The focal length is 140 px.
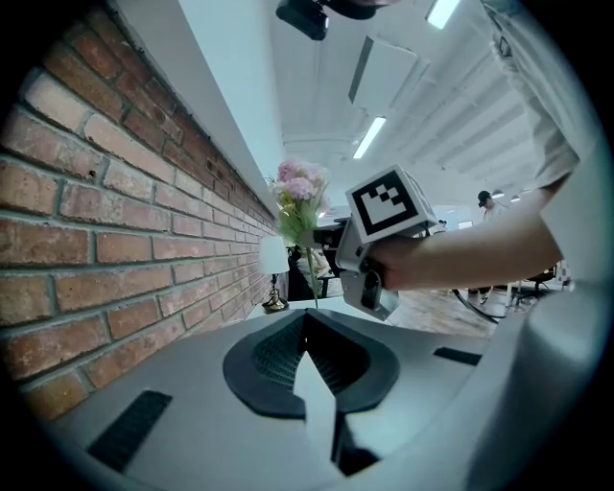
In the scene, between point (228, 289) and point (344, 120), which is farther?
point (344, 120)

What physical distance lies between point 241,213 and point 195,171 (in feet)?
1.183

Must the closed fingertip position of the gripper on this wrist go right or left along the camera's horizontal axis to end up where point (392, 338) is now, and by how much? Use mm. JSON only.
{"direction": "right", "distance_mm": 38}

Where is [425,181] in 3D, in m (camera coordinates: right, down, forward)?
(3.511, -1.780, 3.355)

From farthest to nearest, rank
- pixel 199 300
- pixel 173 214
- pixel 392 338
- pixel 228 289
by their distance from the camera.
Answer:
pixel 228 289 > pixel 199 300 > pixel 173 214 > pixel 392 338

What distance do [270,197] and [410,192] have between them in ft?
3.010

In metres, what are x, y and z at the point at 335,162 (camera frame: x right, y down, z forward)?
(0.685, -1.856, 3.083)

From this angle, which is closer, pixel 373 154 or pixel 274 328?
pixel 274 328

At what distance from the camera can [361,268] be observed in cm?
14.6

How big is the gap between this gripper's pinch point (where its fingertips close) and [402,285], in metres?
0.098

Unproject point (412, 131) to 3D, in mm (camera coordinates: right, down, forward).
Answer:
(2241, -2336, 2197)

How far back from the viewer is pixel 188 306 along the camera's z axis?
28.3cm

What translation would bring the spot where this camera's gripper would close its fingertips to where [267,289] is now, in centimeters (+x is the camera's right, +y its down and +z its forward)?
(-30.8, 31.2, 96.4)

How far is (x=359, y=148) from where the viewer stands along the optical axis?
2.357 m

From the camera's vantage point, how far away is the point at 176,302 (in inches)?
9.68

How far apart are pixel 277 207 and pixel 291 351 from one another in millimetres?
1178

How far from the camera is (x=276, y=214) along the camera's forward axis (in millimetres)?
1400

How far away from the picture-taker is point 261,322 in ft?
0.278

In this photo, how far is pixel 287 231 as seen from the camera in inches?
10.38

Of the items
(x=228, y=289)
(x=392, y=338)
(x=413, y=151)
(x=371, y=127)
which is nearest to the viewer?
(x=392, y=338)

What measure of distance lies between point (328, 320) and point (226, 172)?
0.667m

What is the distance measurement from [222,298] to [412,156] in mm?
4830

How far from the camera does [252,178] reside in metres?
0.662

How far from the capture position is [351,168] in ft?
11.077

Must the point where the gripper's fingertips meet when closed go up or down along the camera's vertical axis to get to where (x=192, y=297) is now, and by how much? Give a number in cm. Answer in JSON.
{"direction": "down", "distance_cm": 9.0}

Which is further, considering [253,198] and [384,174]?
[253,198]

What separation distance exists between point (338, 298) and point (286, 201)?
0.721 meters
